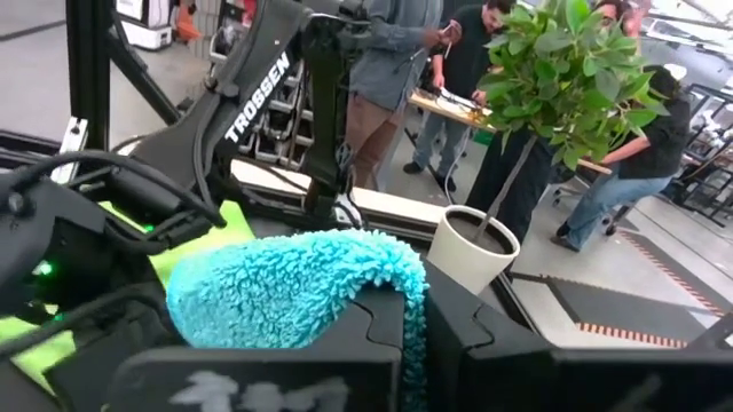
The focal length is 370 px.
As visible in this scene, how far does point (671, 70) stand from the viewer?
7.468 feet

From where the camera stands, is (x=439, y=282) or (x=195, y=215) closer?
(x=439, y=282)

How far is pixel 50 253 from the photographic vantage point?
200 millimetres

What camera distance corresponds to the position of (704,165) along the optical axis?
459.8cm

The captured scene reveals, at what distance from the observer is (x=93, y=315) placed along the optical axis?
0.712 feet

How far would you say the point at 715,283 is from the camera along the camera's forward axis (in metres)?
3.342

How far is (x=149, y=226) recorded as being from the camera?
0.876 feet

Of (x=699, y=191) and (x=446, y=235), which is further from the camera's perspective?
(x=699, y=191)

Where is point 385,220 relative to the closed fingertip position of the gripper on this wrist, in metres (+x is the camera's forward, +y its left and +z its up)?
(0.634, -0.027, -0.008)

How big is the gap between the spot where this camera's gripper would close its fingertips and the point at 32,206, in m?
0.200

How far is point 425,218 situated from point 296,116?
149.7 centimetres

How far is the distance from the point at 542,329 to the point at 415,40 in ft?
5.429

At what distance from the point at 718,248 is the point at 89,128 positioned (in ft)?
18.798

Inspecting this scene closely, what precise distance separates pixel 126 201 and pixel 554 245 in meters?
3.212

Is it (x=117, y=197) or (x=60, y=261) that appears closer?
(x=60, y=261)

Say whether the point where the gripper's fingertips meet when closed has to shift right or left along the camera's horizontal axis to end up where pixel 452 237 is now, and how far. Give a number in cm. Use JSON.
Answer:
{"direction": "right", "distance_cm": 11.6}

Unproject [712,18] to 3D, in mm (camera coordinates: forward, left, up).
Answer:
(4036, -3791, 2058)

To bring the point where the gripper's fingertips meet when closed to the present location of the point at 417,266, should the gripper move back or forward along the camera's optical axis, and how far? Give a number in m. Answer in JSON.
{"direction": "back", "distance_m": 0.020}

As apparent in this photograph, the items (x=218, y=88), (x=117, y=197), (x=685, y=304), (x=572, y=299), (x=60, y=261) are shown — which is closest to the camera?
(x=60, y=261)

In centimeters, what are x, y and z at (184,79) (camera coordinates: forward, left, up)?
(302.9, 149.4, 104.8)

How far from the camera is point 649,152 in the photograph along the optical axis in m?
2.377

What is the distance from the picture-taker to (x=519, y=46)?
1.469 feet

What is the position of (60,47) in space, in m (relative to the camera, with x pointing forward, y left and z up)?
(2.771, 2.314, 1.204)

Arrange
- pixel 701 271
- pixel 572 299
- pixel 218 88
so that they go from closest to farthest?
pixel 218 88 < pixel 572 299 < pixel 701 271

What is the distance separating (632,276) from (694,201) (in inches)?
113.87

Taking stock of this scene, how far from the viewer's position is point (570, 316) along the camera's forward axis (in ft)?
7.335

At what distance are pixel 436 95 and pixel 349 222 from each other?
1.862 metres
